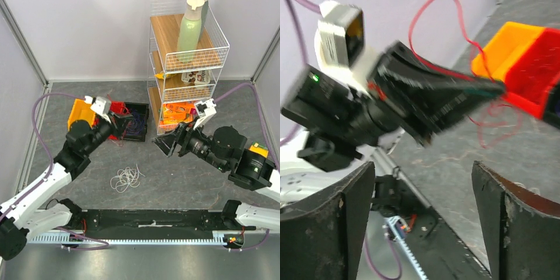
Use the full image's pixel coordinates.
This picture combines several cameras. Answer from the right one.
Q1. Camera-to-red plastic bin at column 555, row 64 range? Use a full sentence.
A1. The red plastic bin at column 555, row 64 is at a depth of 53.0 centimetres.

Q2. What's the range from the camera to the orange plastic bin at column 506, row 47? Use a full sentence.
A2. The orange plastic bin at column 506, row 47 is at a depth of 62.5 centimetres.

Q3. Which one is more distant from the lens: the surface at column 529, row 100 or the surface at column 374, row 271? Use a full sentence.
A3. In terms of distance to the camera, between the surface at column 529, row 100 and the surface at column 374, row 271 the larger belongs to the surface at column 374, row 271.

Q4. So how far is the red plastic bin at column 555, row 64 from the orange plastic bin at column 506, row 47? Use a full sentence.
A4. The distance from the red plastic bin at column 555, row 64 to the orange plastic bin at column 506, row 47 is 14.9 centimetres.

